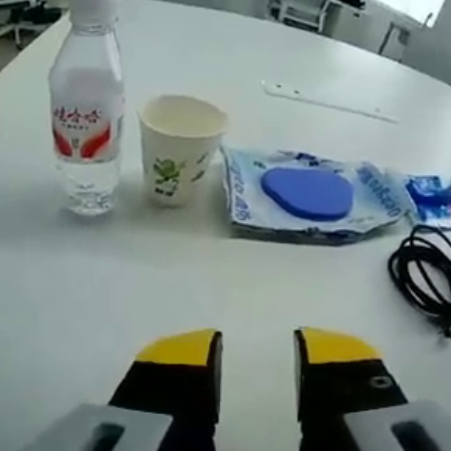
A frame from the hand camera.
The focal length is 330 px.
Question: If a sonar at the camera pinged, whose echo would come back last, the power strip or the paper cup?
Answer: the power strip

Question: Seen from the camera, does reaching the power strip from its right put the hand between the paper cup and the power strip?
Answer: no

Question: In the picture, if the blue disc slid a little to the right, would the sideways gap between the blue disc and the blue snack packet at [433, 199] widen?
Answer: no

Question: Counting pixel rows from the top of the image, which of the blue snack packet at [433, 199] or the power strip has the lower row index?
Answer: the power strip

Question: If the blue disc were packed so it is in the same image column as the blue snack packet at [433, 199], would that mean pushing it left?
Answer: no

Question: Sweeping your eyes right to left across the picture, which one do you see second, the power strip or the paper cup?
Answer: the paper cup

